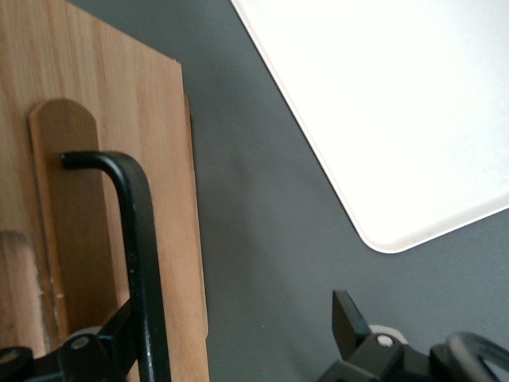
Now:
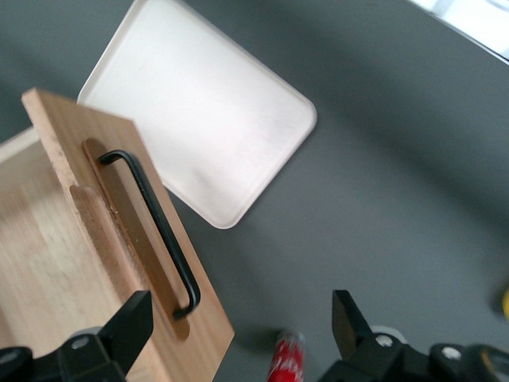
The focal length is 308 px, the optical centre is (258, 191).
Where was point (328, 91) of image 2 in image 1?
out of view
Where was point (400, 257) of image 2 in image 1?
out of view
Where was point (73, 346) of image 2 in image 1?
on the gripper
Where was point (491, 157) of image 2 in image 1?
out of view
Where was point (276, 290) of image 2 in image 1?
hidden
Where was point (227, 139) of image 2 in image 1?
[448, 123]
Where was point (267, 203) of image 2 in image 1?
[461, 242]
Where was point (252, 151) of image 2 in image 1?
[480, 157]
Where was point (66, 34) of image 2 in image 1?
out of view
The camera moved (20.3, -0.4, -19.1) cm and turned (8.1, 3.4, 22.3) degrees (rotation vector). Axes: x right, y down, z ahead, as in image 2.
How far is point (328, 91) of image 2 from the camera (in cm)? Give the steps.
Same point in image 1: out of view, so can't triangulate
Estimated depth ≈ 50.1 cm
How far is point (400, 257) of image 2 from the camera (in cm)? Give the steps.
Same point in image 1: out of view, so can't triangulate
Estimated depth ≈ 50.6 cm
